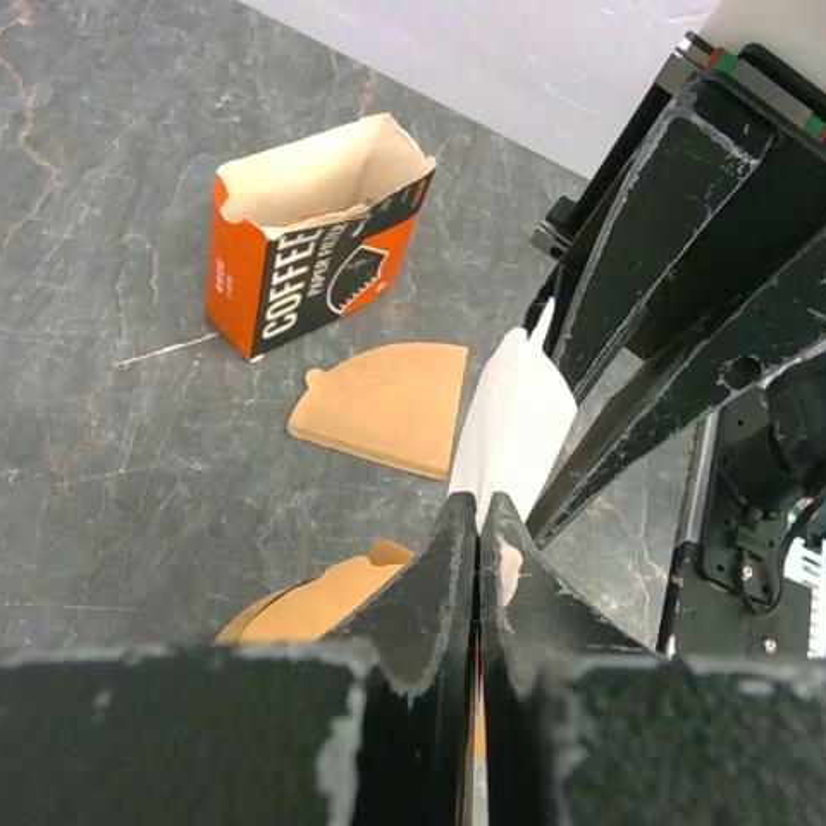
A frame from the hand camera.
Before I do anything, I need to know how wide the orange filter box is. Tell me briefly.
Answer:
Around 143 mm across.
